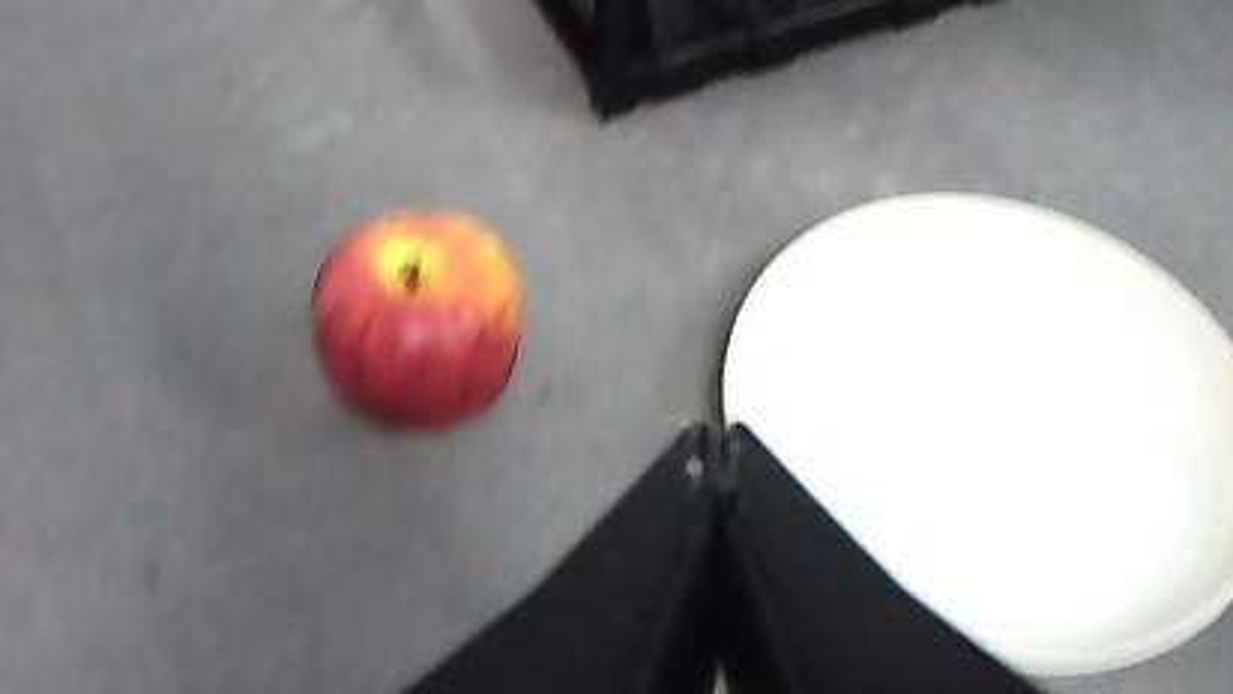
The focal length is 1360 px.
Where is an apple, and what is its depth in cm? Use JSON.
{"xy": [417, 294], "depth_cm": 45.6}
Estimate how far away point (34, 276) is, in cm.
52.2
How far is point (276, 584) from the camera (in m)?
0.451
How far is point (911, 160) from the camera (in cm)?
60.9
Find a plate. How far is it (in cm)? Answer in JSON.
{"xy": [998, 393], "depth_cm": 51.8}
